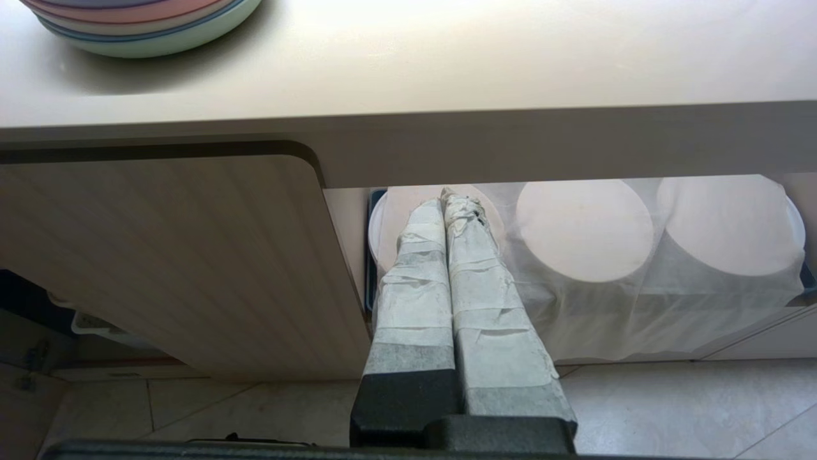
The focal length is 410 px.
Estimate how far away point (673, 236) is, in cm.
72.4
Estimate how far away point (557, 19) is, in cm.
36.0
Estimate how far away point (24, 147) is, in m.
0.33
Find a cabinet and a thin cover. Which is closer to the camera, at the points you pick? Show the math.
Cabinet: at (172, 255), depth ≈ 47.6 cm
Thin cover: at (644, 255), depth ≈ 69.7 cm
Depths: 47.6 < 69.7
Closer: cabinet
